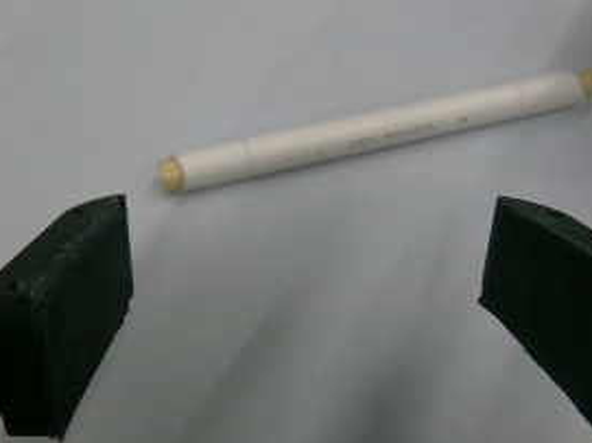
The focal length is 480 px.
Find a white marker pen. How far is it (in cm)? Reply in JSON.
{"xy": [376, 129], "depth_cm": 15.3}
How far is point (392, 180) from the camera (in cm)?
15.5
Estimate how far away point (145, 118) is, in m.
0.175
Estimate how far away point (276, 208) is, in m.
0.153
